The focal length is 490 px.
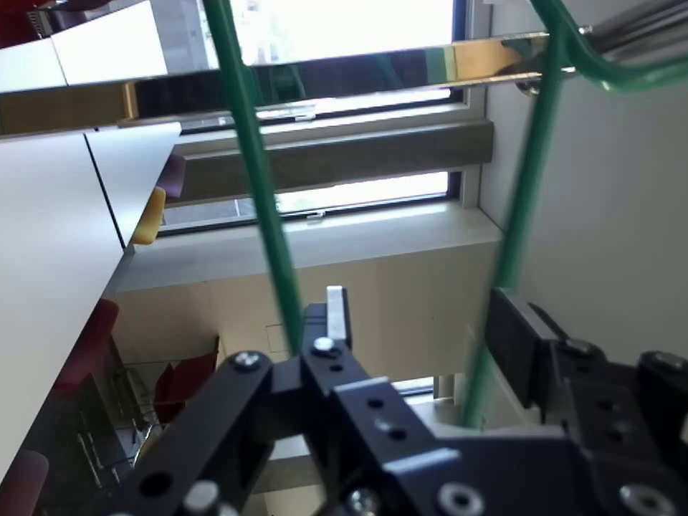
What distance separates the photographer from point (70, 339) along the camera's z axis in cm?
130.8

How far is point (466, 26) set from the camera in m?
3.341

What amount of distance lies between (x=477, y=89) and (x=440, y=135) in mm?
409

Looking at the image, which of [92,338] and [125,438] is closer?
[92,338]

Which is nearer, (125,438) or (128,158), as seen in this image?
(128,158)

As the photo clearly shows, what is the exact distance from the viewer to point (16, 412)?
1.036 m

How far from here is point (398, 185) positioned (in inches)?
158.37

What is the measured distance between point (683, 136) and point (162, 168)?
2297 millimetres

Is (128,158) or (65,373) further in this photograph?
(128,158)

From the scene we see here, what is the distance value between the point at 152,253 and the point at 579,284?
2.890 metres

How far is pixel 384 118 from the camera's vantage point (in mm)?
3484

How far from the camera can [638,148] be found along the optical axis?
1.971 metres

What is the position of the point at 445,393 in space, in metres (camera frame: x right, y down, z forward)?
(0.850, 1.138, 4.169)

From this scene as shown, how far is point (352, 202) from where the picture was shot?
403.1cm

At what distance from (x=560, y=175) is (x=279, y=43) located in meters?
2.046

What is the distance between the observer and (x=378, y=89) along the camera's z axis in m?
0.297

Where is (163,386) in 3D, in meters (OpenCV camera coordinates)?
(-1.154, 0.820, 3.076)
